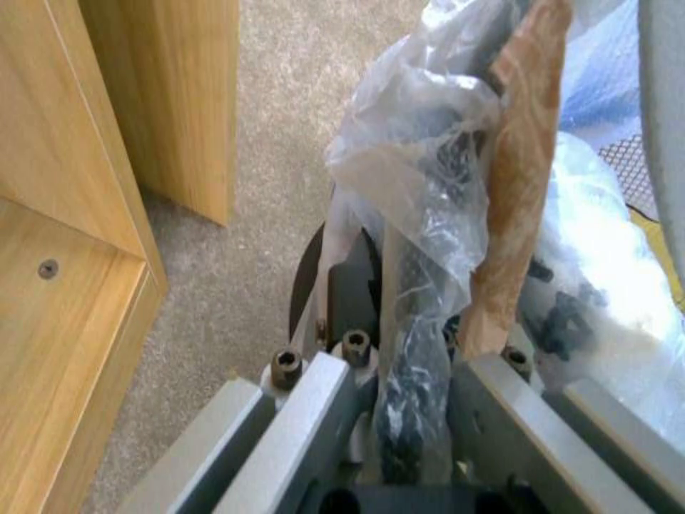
Would you say the spot at pixel x=179, y=242 lies more than 300 mm from where the camera is? Answer in JSON. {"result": true}
Compare the depth of the spot at pixel x=349, y=48 and the spot at pixel x=309, y=182; which is closer to the camera? Answer in JSON. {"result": "spot at pixel x=309, y=182"}
Where along the depth axis is the spot at pixel x=134, y=358, counting from the camera? (in millimetres) Answer in JSON. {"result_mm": 373}
Would the spot at pixel x=44, y=338 be more than 100 mm from the camera in this shot? Answer in JSON. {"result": true}
So is the spot at pixel x=390, y=455 further from the camera than 230 mm, would you say? Answer in JSON. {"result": false}
what's the real distance the spot at pixel x=309, y=182 to the spot at pixel x=179, y=242
(in millimetres) Answer in JSON. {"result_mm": 201}
I'd like the distance from the camera to the spot at pixel x=175, y=171. (in millimetres) Answer in JSON. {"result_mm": 403}
How far is the spot at pixel x=134, y=358 from the spot at pixel x=349, y=48? (in millimetres) Answer in JSON. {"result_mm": 537}
